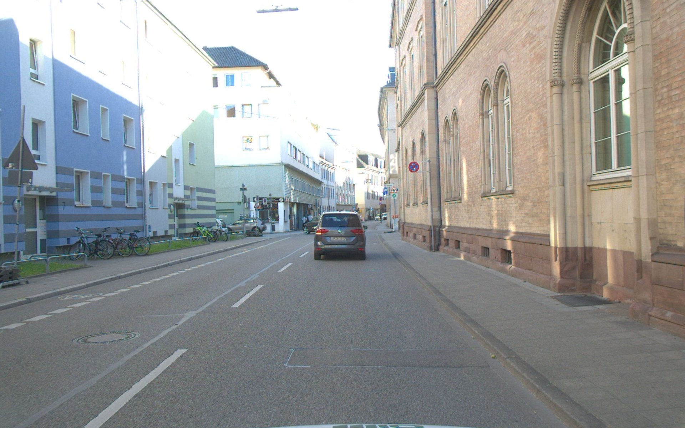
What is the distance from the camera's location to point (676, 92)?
255 inches

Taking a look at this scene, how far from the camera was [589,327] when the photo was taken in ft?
22.9

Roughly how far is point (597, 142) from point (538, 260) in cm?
245

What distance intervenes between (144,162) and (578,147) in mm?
23876

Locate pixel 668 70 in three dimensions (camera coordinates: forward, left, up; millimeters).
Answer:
(6651, -3696, 1540)

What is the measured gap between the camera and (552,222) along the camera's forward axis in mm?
10188

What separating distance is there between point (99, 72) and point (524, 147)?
64.1 feet

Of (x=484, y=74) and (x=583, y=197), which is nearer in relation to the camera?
(x=583, y=197)

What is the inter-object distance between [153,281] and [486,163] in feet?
29.6

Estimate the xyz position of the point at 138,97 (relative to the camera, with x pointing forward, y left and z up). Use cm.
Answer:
(2854, 1039, 535)

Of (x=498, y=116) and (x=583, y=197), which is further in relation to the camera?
(x=498, y=116)

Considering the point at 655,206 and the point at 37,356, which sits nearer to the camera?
the point at 37,356

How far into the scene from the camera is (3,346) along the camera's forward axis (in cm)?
716

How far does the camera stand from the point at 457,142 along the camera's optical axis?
19.1 metres

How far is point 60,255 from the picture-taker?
17945 mm

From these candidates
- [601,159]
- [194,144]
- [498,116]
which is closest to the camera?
[601,159]

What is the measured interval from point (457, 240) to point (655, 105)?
1208 centimetres

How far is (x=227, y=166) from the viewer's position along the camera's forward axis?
184 feet

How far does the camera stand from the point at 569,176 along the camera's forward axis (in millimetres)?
9775

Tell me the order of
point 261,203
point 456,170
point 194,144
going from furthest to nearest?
point 261,203 → point 194,144 → point 456,170

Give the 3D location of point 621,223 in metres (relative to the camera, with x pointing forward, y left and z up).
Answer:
(8.75, -4.16, -0.19)

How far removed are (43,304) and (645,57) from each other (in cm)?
1111

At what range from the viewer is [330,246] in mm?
18718
